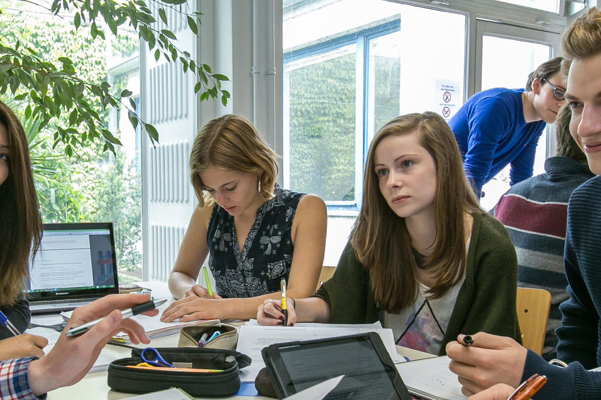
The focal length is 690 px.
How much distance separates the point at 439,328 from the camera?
1.97 metres

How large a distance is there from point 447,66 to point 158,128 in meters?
2.21

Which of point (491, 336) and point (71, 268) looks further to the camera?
point (71, 268)

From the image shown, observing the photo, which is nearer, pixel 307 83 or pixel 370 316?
pixel 370 316

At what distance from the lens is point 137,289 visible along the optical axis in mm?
2617

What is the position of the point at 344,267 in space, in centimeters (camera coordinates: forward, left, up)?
(212, -13, -21)

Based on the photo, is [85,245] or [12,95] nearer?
[12,95]

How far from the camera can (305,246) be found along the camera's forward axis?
103 inches

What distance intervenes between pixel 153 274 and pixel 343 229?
1348 millimetres

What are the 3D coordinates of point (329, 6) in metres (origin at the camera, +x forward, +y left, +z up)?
(4.35, -0.16, 1.15)

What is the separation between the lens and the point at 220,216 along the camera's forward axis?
2859mm

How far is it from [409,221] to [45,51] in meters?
1.89

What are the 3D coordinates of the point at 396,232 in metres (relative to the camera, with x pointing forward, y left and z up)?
(2.10, -0.28, -0.10)

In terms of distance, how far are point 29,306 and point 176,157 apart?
1771mm

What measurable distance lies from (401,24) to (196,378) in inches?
156

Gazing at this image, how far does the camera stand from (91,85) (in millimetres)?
2034

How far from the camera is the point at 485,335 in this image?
114 cm

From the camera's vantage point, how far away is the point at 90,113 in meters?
2.01

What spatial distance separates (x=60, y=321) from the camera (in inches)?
80.9

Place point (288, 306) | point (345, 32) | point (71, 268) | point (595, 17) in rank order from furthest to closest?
1. point (345, 32)
2. point (71, 268)
3. point (288, 306)
4. point (595, 17)

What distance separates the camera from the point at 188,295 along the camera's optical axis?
2.24 metres

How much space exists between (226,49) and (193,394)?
2.70 m

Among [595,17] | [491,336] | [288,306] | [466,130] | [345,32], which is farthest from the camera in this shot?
[345,32]
